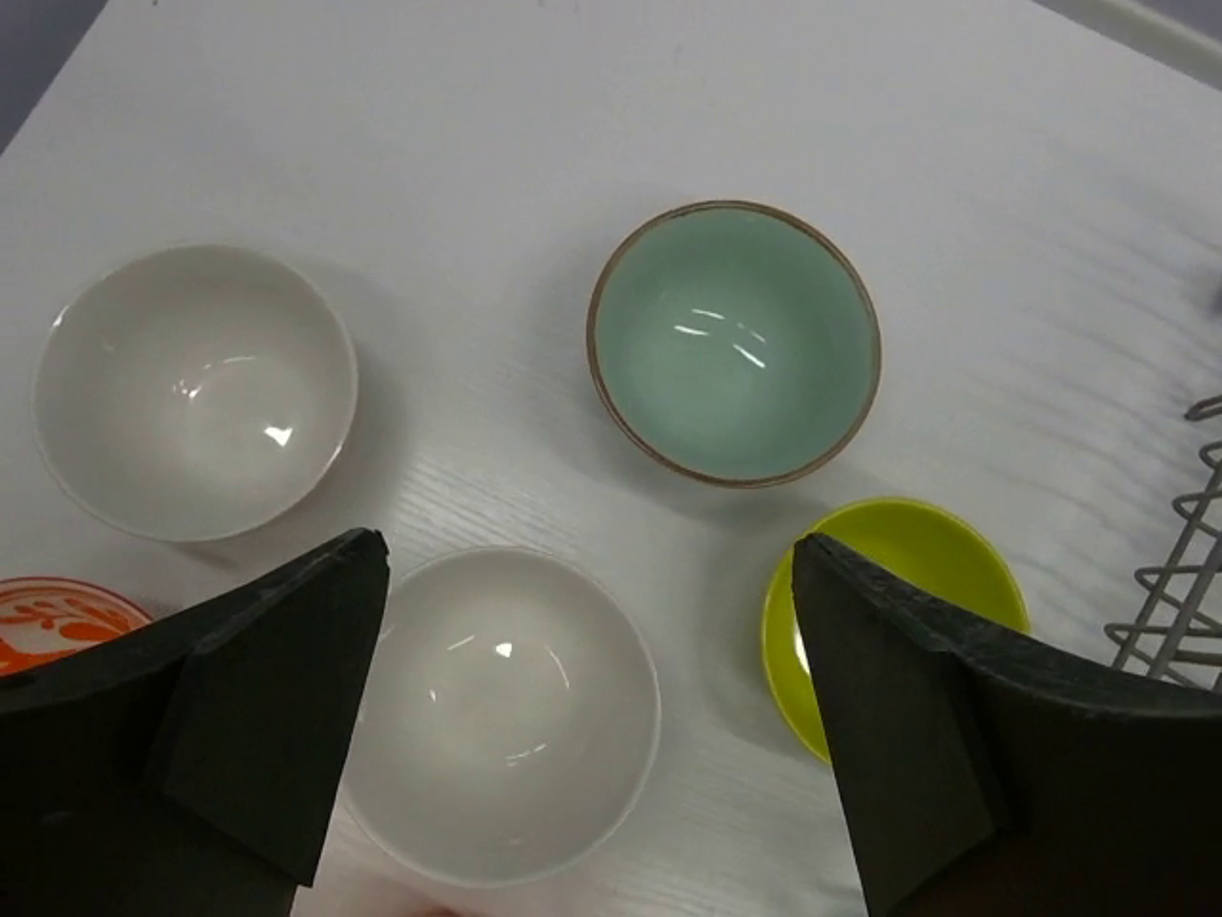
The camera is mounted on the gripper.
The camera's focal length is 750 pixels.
Euclidean distance the red-patterned bowl at (58, 621) to the teal bowl at (736, 344) (cm) = 29.6
the red-patterned bowl at (58, 621) camera range (cm) = 28.1
true width of the teal bowl at (736, 344) (cm) = 12.2
the teal bowl at (736, 344) distance from lens (cm) = 34.1
